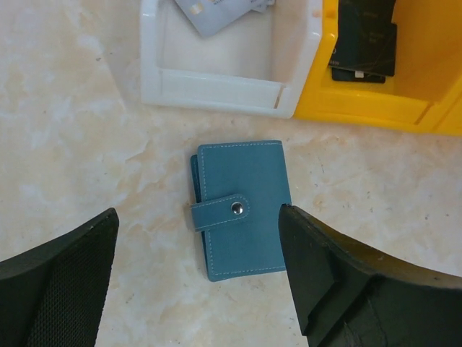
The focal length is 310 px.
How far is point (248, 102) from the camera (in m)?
0.241
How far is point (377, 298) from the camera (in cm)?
6.7
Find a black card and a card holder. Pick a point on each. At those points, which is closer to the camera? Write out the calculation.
Black card: at (364, 50), depth ≈ 29.0 cm
Card holder: at (239, 170), depth ≈ 25.0 cm
Compare the depths: 25.0 < 29.0
Answer: card holder
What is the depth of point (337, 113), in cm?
24.8
